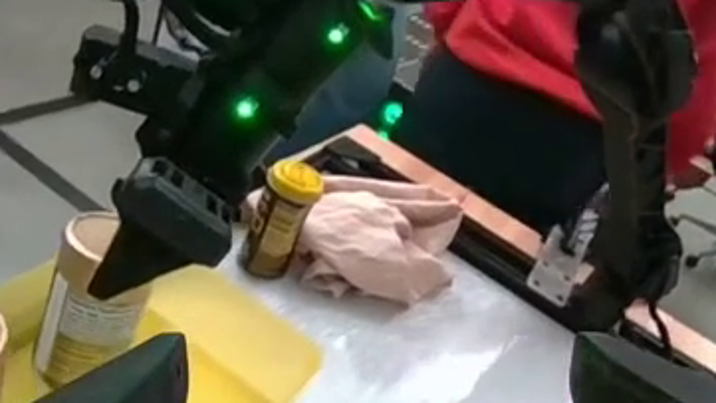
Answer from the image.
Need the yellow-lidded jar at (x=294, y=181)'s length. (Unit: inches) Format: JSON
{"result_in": 4.4}
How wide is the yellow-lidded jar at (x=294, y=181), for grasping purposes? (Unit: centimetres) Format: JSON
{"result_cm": 4.6}
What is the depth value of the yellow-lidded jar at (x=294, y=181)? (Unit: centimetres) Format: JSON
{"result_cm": 55.3}
